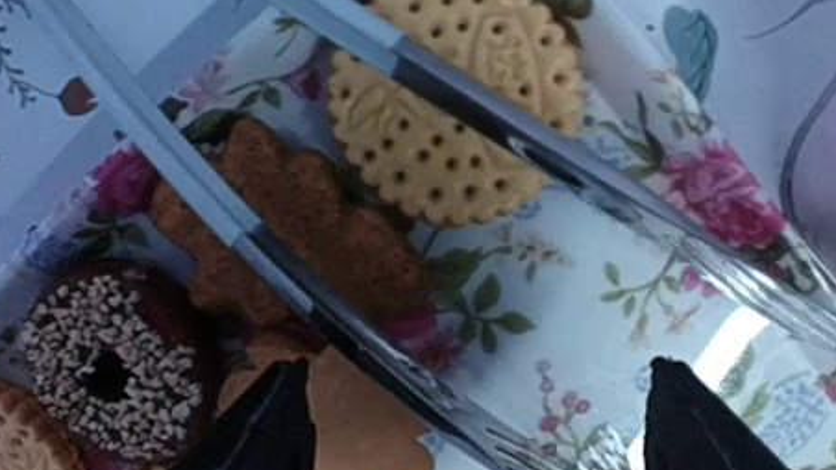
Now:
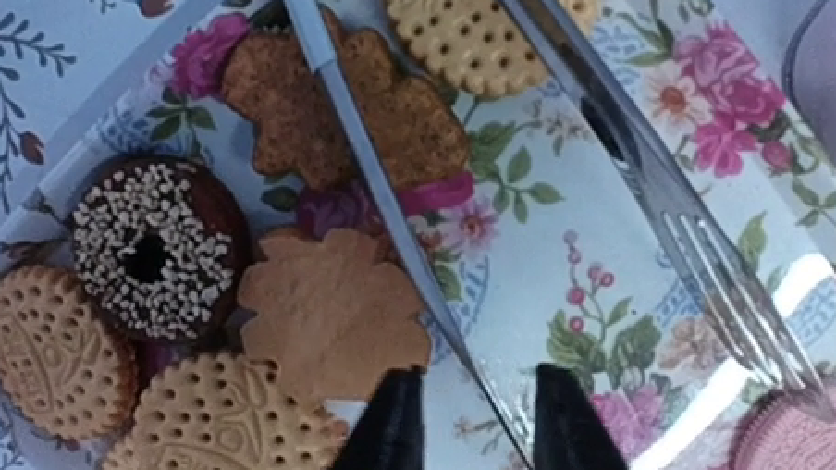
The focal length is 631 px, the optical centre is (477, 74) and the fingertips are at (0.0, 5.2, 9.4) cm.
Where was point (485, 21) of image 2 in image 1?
[447, 144]
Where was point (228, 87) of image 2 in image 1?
[157, 215]
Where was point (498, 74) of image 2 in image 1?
[462, 207]
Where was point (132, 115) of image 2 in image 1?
[56, 239]
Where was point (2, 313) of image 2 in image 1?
out of view
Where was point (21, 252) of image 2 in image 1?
out of view
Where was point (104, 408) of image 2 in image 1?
out of view
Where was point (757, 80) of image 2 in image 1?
[756, 203]
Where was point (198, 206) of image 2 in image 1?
[153, 318]
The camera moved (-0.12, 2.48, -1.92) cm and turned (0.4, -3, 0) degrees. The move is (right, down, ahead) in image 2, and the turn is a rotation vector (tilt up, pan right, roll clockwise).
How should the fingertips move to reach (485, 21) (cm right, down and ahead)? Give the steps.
In image 1: (447, 144)
Lens distortion: small
Without the rotation = (447, 144) rotated by (-0.4, 3, 0) degrees = (480, 148)
Parallax in y = 148 - 21 = 127 px
Pixels from centre = 148 - 74 = 74 px
Depth = (focal length * move down - pixels from centre * move ahead) / parallax = (631 * 2.48 - 74 * (-1.92)) / 127 = (1564.88 - (-142.08)) / 127 = 1706.96 / 127 = 13.4 cm
Right of the camera = (x - centre x) * depth / focal length = (485 - 477) * 13.4 / 631 = 0.2 cm
Down from the camera = (y - centre y) * depth / focal length = (21 - 74) * 13.4 / 631 = -1.1 cm
Offset = (right, down, depth) - fingertips = (0.2, -1.1, 13.4) - (0.0, 5.2, 9.4) = (0.2, -6.3, 4.0) cm
Between the fingers? no
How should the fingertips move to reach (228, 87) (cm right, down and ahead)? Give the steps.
In image 1: (157, 215)
Lens distortion: too large to triangulate
Estimated depth ~ 13.2 cm
Right of the camera ~ -5.5 cm
Down from the camera ~ 0.3 cm
Offset = (right, down, depth) - fingertips = (-5.5, 0.3, 13.2) - (0.0, 5.2, 9.4) = (-5.5, -4.9, 3.8) cm
Between the fingers? no
